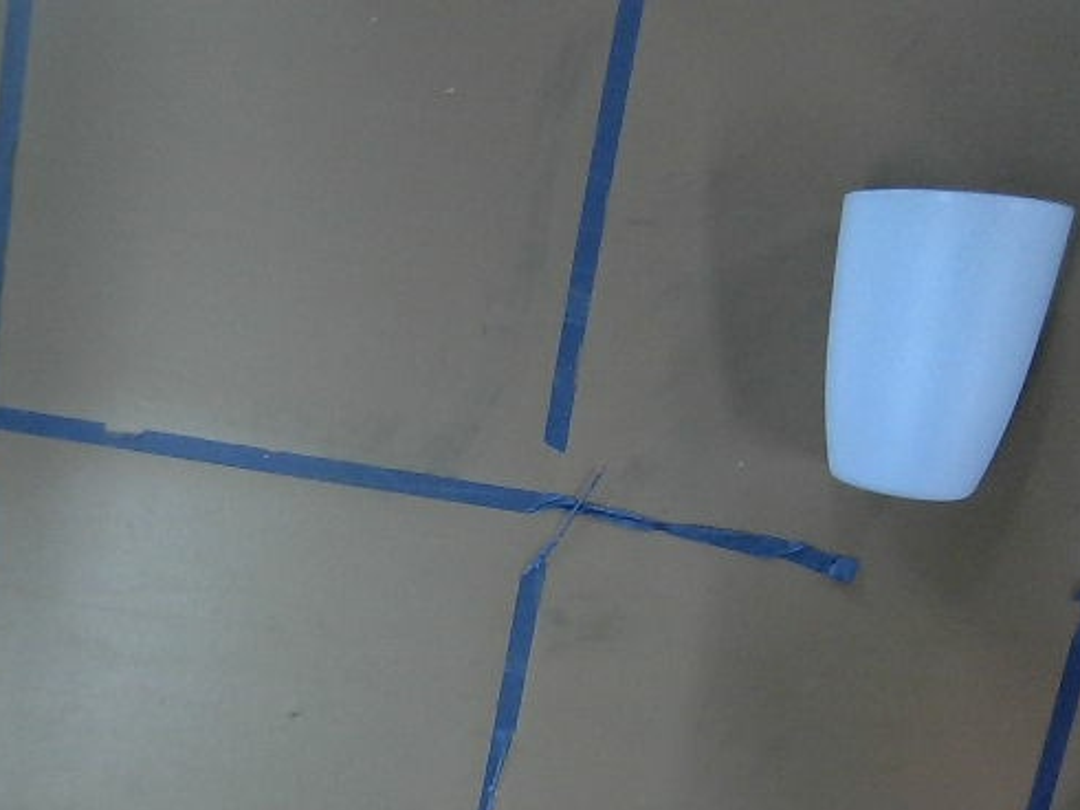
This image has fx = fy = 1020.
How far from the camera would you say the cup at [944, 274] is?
about 35.9 cm
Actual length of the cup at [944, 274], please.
about 11.0 cm
